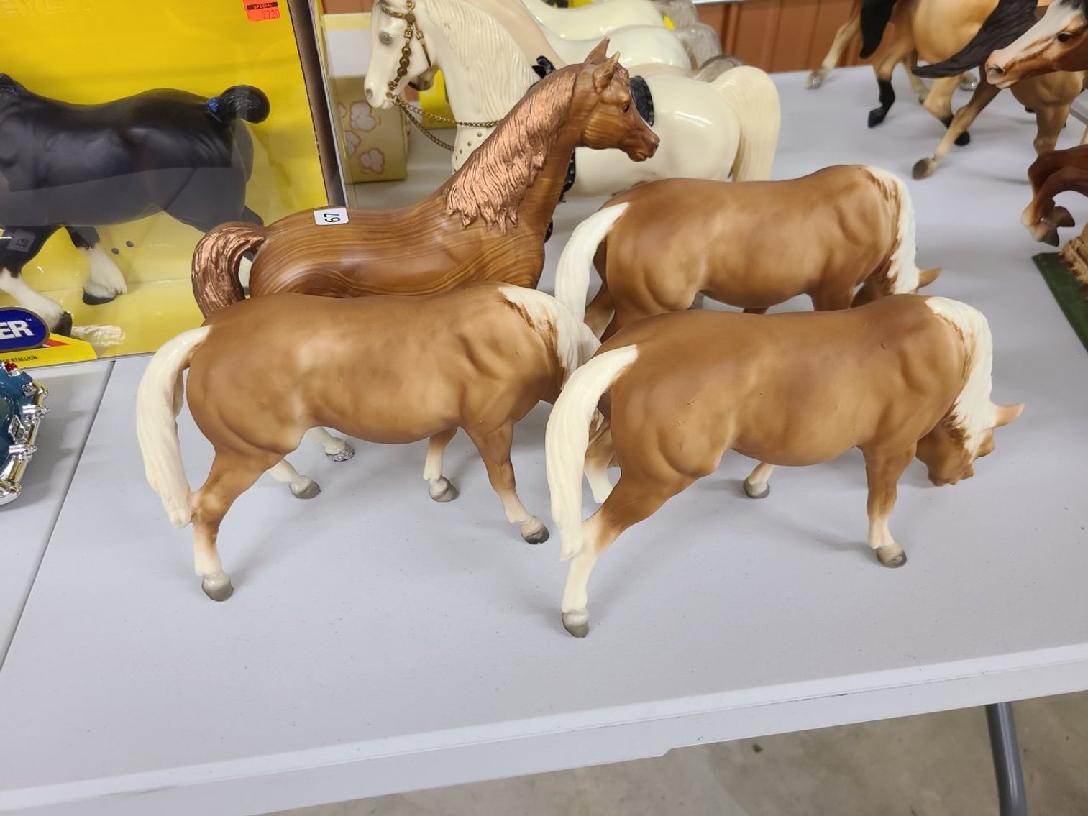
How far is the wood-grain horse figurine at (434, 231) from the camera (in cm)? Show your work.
Edges: (202, 315), (636, 107)
Physical size ≈ 27.8 cm
Size in the image = sqrt((636 - 202)^2 + (315 - 107)^2) = 481 px
Focal length ≈ 820 px
Distance = focal length * physical size / size in the image = 820 * 27.8 / 481 = 47.4 cm
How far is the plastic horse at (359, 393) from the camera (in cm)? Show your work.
Edges: (136, 425), (599, 343)
Physical size ≈ 24.5 cm
Size in the image = sqrt((599 - 136)^2 + (425 - 343)^2) = 470 px
Distance = focal length * physical size / size in the image = 820 * 24.5 / 470 = 42.7 cm
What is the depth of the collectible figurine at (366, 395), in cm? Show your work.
Edges: (136, 432), (596, 350)
Physical size ≈ 24.4 cm
Size in the image = sqrt((596 - 136)^2 + (432 - 350)^2) = 467 px
Distance = focal length * physical size / size in the image = 820 * 24.4 / 467 = 42.8 cm
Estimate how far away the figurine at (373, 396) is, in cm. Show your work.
Edges: (135, 428), (597, 347)
Physical size ≈ 24.5 cm
Size in the image = sqrt((597 - 135)^2 + (428 - 347)^2) = 469 px
Distance = focal length * physical size / size in the image = 820 * 24.5 / 469 = 42.8 cm
